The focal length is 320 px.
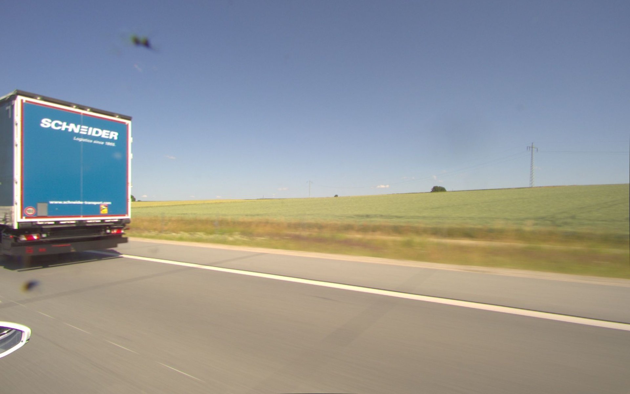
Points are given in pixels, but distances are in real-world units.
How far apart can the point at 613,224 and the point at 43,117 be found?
30.7m

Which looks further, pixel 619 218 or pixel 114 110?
pixel 619 218

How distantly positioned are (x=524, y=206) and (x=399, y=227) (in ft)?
96.3

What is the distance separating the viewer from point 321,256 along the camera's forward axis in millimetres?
9487

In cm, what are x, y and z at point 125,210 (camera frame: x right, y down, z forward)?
(-499, 19, 848)

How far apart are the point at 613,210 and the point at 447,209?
52.5 ft

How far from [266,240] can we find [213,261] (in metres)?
5.71

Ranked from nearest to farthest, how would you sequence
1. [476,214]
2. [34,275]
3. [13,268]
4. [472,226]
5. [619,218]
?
[34,275]
[13,268]
[472,226]
[619,218]
[476,214]

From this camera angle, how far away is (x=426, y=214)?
33707 millimetres

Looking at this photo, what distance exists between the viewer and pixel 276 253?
33.3 ft

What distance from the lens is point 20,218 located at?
23.0 ft

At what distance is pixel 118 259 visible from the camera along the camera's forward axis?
347 inches

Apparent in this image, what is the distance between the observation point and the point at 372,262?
8513 mm

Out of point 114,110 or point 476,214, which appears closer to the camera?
point 114,110

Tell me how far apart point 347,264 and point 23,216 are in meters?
7.31

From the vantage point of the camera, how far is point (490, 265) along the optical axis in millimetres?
8827

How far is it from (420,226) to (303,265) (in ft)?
56.4

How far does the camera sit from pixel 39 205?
6973 mm

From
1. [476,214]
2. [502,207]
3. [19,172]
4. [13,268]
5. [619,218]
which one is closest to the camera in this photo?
[19,172]

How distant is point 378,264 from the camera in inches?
322

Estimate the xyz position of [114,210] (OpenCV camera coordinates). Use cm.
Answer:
(-516, 19, 824)

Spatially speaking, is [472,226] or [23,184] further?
[472,226]

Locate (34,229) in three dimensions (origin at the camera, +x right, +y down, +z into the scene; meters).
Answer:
(-6.70, 0.61, 7.69)
